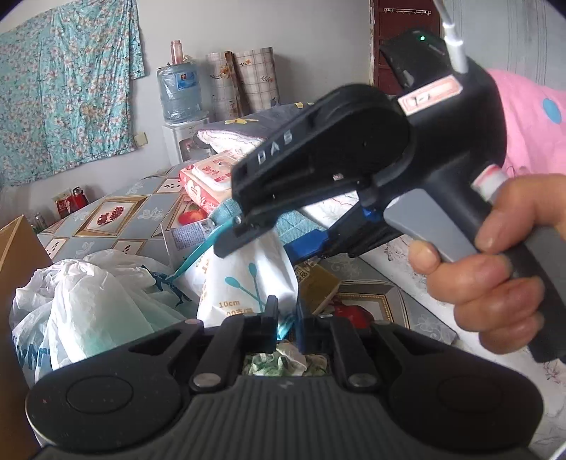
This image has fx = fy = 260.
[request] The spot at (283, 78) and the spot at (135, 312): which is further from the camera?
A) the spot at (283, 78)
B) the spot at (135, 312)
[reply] A
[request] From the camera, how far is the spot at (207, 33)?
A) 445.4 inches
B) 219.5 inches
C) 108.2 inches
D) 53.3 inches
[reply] D
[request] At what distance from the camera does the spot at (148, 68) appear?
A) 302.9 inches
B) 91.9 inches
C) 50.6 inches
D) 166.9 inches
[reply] C
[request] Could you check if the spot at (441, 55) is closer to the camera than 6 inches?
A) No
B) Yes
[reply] B
